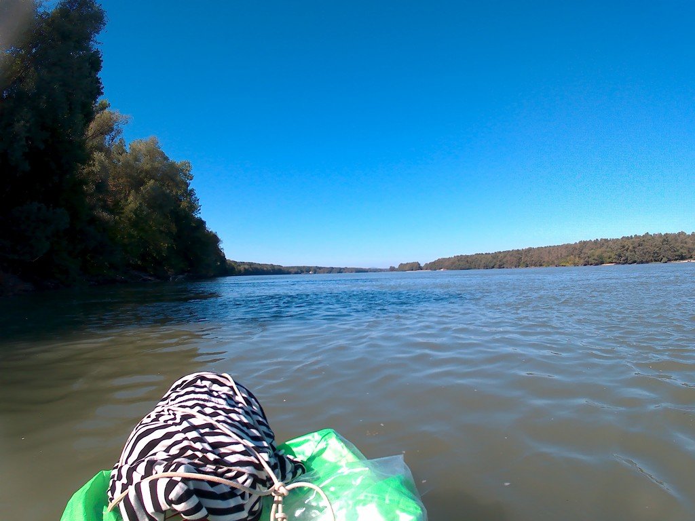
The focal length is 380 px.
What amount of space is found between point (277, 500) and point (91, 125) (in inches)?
1561

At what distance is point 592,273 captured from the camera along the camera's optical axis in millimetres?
38531

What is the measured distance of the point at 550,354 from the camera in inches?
223

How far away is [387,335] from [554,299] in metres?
8.75

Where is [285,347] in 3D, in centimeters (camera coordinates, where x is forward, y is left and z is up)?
(677, 110, -155)

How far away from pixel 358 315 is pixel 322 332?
10.0ft

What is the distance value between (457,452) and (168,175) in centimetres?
4524

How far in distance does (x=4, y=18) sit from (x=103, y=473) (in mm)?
23035

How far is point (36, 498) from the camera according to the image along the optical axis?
2.40 meters

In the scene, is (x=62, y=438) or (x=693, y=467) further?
(x=62, y=438)

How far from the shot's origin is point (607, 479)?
8.30 ft

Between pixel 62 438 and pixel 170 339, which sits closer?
pixel 62 438

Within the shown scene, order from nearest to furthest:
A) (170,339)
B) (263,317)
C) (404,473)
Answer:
(404,473) → (170,339) → (263,317)

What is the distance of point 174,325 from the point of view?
370 inches

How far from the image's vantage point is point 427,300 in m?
15.1

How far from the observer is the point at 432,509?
7.49 feet

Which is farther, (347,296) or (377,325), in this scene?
(347,296)

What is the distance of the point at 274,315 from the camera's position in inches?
453

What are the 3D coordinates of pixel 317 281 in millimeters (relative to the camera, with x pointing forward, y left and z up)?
(44000, 3476, -2461)

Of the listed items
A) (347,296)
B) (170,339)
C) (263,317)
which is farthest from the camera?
(347,296)

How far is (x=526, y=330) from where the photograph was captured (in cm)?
767

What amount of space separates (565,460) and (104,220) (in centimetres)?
3144

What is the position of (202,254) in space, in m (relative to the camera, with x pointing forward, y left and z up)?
(51.34, 19.46, 0.87)
